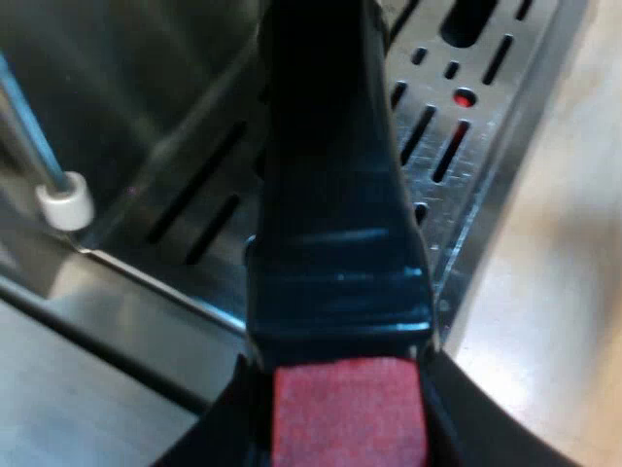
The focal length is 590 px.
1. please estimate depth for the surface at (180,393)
around 7.4 inches
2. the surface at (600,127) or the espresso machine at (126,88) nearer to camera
the espresso machine at (126,88)
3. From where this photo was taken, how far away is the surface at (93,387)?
around 7.3 inches
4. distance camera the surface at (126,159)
around 8.1 inches
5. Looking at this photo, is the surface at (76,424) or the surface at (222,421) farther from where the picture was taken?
the surface at (76,424)
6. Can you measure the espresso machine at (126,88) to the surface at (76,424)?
around 4.1 inches
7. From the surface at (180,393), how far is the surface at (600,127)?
around 10.8 inches
